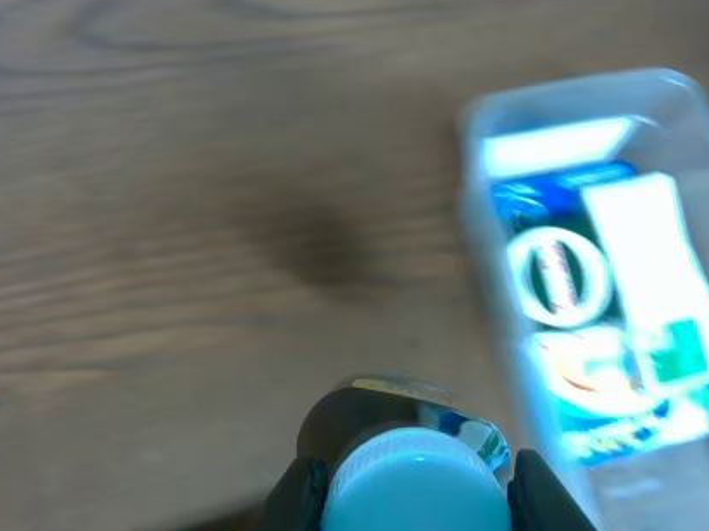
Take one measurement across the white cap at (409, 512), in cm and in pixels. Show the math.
Physical size: about 2.5 cm
Endpoints: (325, 512), (508, 512)
Apparent size = 508 - 325 = 183 px
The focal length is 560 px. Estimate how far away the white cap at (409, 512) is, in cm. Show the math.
Depth = focal length * physical size / apparent size = 560 * 2.5 / 183 = 7.7 cm
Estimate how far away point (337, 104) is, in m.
0.392
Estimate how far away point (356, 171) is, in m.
0.379
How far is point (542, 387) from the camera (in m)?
0.315
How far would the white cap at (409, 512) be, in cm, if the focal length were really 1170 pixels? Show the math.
Depth = focal length * physical size / apparent size = 1170 * 2.5 / 183 = 16.0 cm
